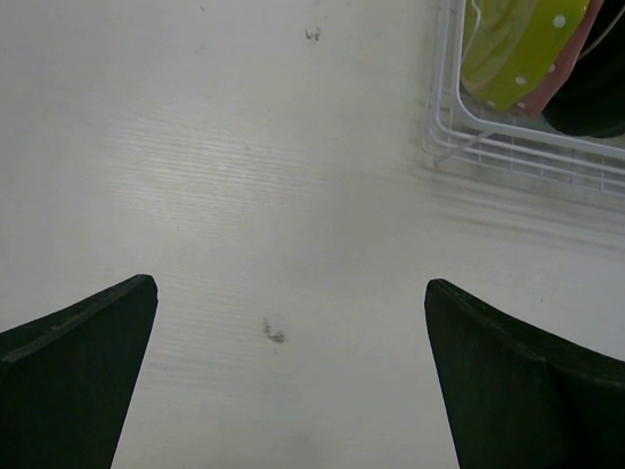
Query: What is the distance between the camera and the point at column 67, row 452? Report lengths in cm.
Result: 9.5 cm
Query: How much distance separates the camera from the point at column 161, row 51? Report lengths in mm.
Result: 389 mm
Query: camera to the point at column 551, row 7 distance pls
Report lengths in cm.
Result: 25.4 cm
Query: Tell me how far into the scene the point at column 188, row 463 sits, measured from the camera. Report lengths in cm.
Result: 32.7 cm
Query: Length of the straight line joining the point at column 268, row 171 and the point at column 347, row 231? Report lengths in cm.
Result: 8.4 cm
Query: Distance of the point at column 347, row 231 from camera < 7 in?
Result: no
